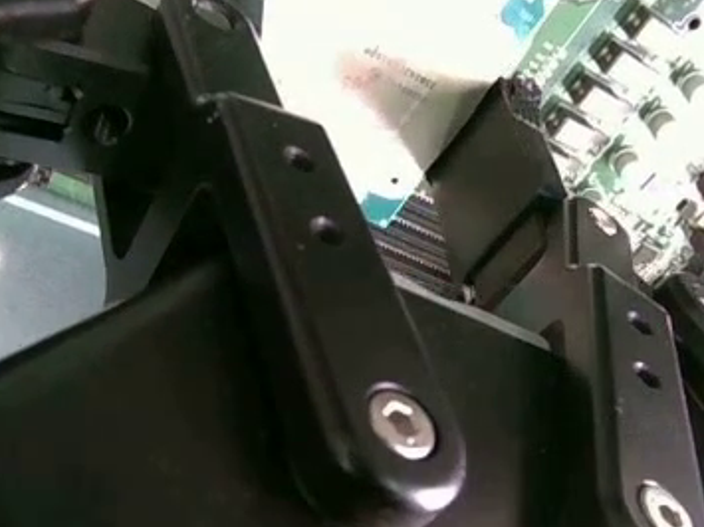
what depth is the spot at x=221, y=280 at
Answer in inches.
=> 3.4 inches
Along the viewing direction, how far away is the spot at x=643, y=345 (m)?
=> 0.105 metres
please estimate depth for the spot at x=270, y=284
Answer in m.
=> 0.080 metres
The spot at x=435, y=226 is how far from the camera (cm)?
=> 23.7 centimetres
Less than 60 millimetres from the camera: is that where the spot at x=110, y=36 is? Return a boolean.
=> false
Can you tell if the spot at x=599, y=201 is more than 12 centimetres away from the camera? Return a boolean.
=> true
